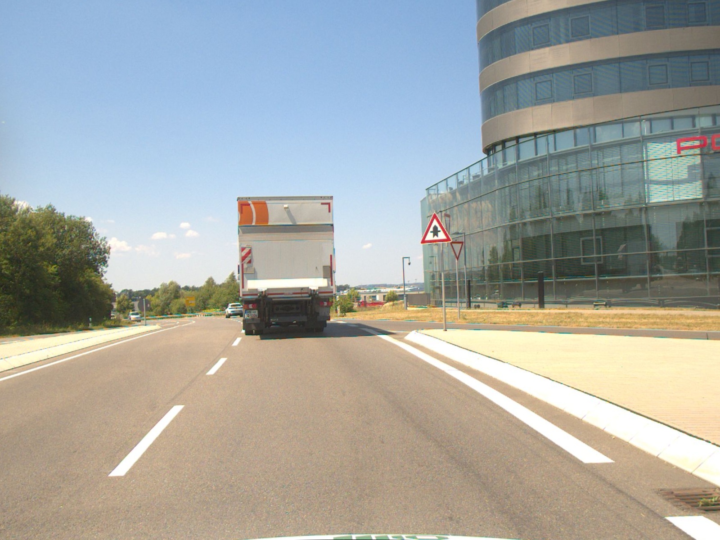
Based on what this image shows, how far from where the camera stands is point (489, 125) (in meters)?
50.8

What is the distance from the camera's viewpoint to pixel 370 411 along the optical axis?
27.1ft

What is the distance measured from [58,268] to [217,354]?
6234cm

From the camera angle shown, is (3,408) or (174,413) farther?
(3,408)

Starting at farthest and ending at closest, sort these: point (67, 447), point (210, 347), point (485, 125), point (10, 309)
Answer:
point (10, 309) → point (485, 125) → point (210, 347) → point (67, 447)

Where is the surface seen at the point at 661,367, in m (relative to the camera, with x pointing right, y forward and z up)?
(4.37, 10.61, -1.35)

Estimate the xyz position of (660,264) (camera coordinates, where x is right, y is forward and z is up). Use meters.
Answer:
(14.85, 36.10, 0.24)

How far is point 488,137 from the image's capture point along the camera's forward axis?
51016 mm

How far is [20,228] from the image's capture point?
61.1 m

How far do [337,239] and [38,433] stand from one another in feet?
39.8

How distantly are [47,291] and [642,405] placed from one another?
6730cm

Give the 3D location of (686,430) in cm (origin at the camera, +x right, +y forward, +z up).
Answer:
(277, 621, -130)

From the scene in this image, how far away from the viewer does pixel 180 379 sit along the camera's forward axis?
11430 mm

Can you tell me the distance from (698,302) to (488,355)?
27413 millimetres

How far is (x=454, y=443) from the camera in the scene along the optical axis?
6.67 metres

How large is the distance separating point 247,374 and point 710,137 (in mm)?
30493

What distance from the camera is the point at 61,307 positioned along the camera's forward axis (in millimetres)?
74444

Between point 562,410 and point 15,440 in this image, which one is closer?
point 15,440

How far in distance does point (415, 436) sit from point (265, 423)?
5.54 feet

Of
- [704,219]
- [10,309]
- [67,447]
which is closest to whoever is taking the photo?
[67,447]

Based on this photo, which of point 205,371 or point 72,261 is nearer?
point 205,371

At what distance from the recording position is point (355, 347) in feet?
52.7

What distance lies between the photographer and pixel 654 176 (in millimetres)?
36147
